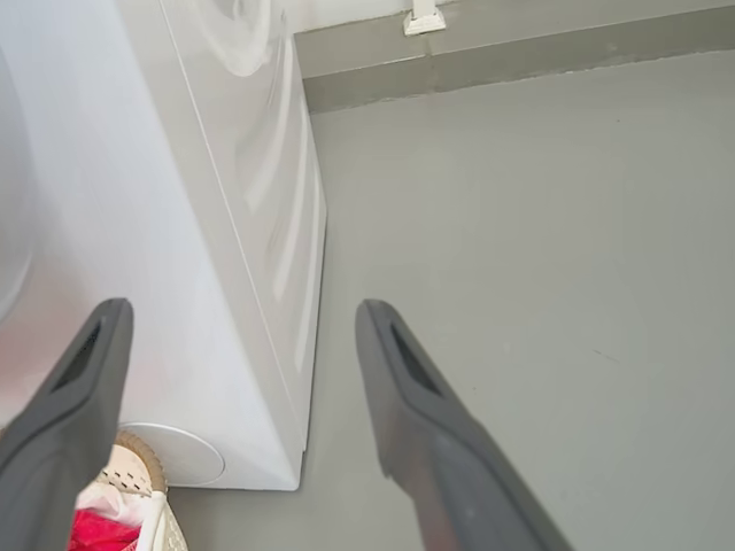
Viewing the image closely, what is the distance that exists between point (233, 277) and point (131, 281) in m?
0.067

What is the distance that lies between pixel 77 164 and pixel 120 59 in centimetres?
6.9

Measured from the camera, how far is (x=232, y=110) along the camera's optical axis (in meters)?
0.384

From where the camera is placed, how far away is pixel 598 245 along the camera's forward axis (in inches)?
29.39

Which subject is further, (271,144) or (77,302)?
(271,144)

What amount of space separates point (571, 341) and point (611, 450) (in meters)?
0.124

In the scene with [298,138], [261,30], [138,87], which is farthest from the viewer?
[298,138]

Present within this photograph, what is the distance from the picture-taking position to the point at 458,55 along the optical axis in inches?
40.38

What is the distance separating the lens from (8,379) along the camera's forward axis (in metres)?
0.401

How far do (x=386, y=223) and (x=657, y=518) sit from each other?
446 mm

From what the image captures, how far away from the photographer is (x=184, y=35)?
0.966ft

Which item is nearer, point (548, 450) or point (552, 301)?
point (548, 450)

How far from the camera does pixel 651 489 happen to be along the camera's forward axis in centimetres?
52.6

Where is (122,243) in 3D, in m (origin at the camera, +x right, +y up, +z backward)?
(-0.142, 0.017, -0.309)

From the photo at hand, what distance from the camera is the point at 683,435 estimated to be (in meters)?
0.561

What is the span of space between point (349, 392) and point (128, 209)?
378 mm

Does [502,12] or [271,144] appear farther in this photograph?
[502,12]

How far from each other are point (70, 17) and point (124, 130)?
0.059m

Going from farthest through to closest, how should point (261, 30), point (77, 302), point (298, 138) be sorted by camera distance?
point (298, 138) > point (261, 30) > point (77, 302)

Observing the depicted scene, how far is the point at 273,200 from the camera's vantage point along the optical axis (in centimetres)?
49.4

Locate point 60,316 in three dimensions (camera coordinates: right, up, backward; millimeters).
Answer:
(-208, -31, -353)

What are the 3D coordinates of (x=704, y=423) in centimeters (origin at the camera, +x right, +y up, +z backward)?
(28.0, -12.4, -56.8)

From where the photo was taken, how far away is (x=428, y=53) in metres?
1.029
